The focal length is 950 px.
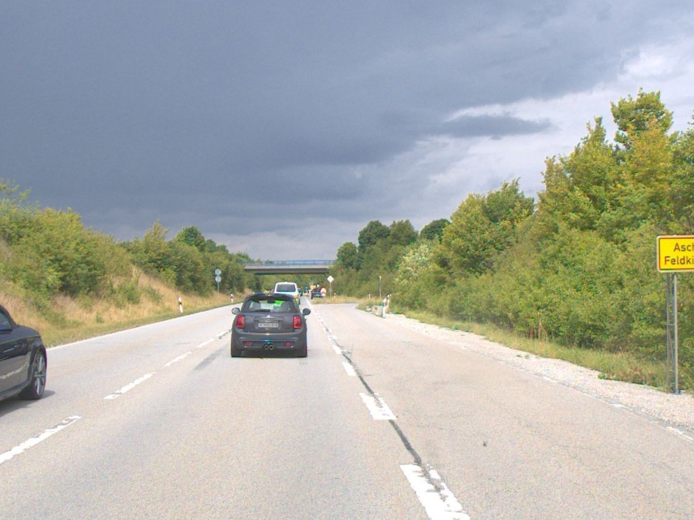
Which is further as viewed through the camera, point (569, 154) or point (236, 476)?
point (569, 154)

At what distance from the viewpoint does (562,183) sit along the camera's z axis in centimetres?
3922

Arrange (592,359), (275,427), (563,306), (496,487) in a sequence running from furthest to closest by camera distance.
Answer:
(563,306)
(592,359)
(275,427)
(496,487)

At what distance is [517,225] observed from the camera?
54.7 meters

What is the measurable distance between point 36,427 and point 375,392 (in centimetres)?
556

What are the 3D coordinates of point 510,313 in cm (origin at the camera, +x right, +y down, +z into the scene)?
(636, 198, 3693)

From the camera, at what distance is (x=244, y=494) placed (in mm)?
7155

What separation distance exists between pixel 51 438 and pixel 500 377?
30.9 feet

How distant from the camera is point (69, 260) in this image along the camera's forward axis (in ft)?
157

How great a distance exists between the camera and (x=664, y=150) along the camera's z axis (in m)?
33.2

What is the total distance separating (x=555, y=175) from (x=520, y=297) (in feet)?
40.2

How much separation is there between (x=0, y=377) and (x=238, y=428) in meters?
3.05

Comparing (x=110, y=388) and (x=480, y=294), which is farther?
(x=480, y=294)

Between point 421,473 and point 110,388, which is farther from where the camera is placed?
point 110,388

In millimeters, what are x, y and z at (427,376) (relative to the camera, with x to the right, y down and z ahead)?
(1475, 2032, 17402)

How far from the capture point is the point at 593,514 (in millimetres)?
6492

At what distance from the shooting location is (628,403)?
13.6 metres

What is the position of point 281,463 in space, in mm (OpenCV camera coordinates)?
(-584, 1744, 8523)

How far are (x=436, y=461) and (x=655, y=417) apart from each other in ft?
14.3

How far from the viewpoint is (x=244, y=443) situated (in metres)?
9.66

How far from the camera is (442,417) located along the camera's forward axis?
1168 cm

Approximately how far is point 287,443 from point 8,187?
44.7 metres

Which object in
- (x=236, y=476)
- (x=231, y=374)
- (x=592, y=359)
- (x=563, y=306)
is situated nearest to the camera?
(x=236, y=476)
